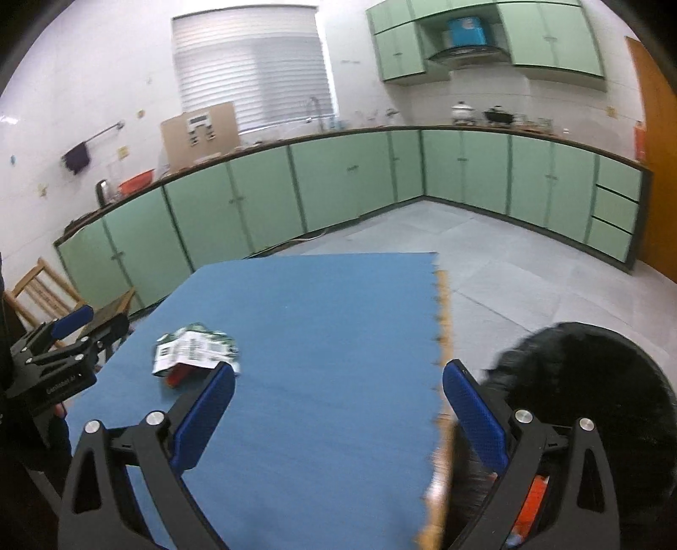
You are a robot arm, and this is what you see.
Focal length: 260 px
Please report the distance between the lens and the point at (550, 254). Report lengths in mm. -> 1303 mm
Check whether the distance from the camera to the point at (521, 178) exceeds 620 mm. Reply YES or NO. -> YES
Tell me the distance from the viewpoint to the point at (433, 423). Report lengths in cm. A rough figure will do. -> 21 cm
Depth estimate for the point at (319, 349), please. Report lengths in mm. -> 312 mm
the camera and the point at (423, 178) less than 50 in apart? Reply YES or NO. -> NO
